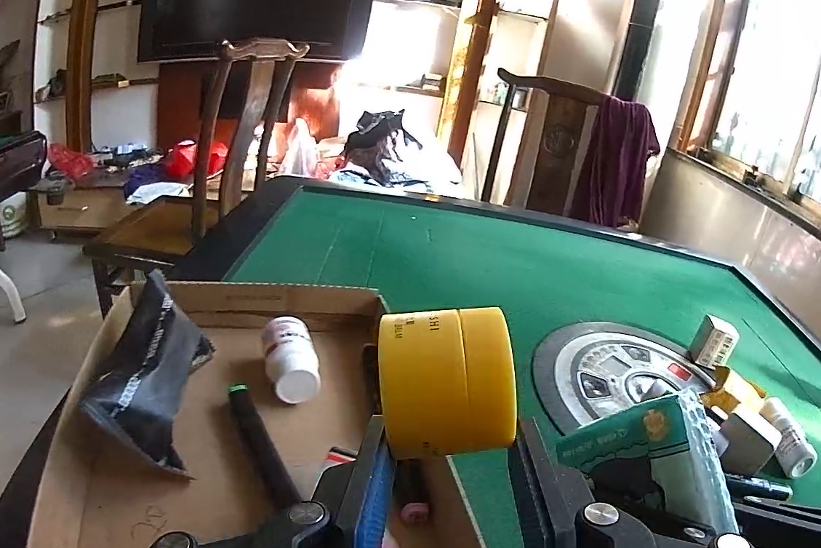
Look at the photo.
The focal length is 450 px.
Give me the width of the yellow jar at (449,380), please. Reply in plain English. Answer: Best guess: 0.031 meters.
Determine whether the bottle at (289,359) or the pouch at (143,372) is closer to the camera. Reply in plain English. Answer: The pouch is closer to the camera.
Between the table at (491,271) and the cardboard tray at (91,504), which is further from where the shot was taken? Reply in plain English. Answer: That would be the table.
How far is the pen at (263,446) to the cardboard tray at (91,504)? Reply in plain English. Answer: Around 0.106 meters, point to point.
